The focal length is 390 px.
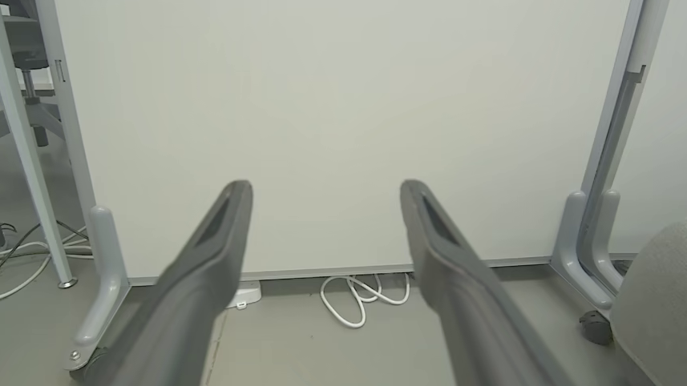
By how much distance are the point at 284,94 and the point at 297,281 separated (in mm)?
454

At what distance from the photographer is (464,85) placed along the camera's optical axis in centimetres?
69.7

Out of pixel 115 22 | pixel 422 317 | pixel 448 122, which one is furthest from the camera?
pixel 422 317

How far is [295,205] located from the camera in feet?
2.52

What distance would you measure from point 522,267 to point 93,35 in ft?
3.36

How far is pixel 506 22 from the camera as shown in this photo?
65.3 centimetres

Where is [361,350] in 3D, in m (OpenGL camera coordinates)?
(0.034, -0.296, -0.759)

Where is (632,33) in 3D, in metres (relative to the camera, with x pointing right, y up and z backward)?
(0.529, 0.292, -0.688)

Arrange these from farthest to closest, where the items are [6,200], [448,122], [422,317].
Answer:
[6,200]
[422,317]
[448,122]

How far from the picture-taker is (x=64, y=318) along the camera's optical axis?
0.81 meters

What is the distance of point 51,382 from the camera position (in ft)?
2.21

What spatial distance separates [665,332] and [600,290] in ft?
0.94

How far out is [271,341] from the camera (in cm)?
77.1

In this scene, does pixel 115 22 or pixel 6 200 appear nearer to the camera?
pixel 115 22

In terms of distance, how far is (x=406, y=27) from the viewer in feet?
2.10

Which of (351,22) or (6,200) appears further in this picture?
(6,200)

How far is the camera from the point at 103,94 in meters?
0.64

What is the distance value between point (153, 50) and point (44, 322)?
610 mm

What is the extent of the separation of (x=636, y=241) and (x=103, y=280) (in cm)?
115.8

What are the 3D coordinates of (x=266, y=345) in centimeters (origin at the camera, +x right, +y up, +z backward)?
(-14.5, -28.9, -76.1)

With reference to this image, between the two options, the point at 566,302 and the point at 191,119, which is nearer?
the point at 191,119

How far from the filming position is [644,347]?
0.58m

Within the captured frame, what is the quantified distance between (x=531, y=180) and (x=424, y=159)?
0.771ft
